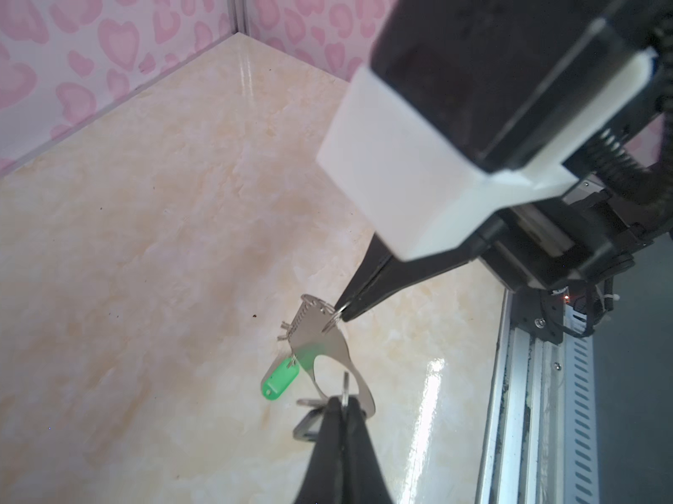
1. Which object lies further away from the lens, the marbled counter at 144,219 or the green tag at 281,376?
The marbled counter
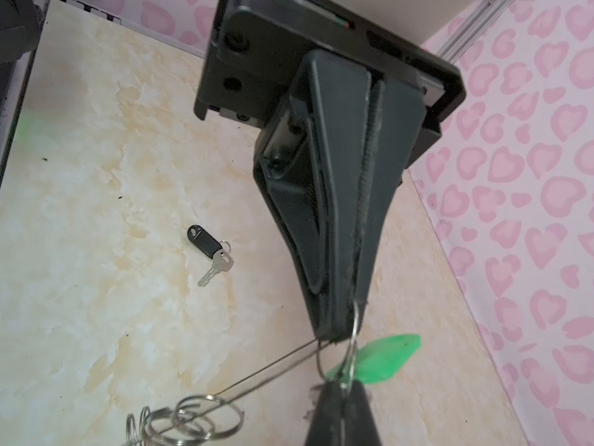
2. Which object lies further away from the lens, pixel 54,266 or the black-tagged key at 209,249?
The black-tagged key at 209,249
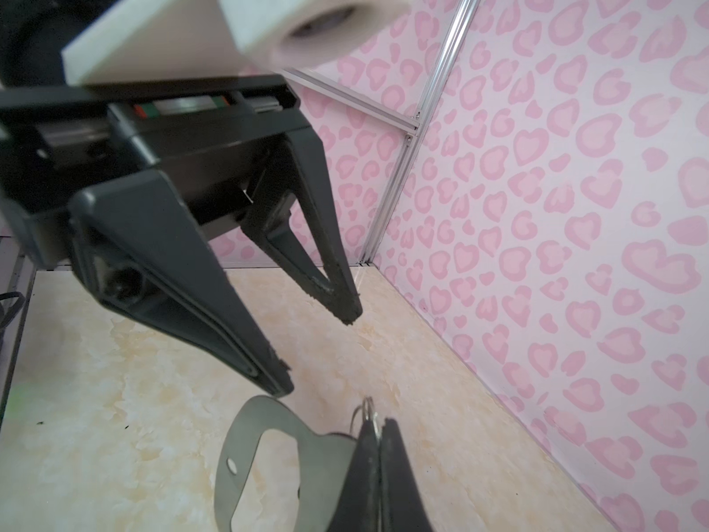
3. Which object lies further away from the lens, pixel 277,249 or pixel 102,384?
Pixel 102,384
